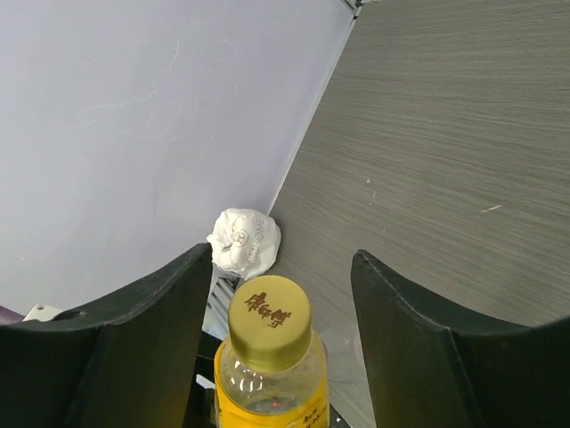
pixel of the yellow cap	(270, 319)
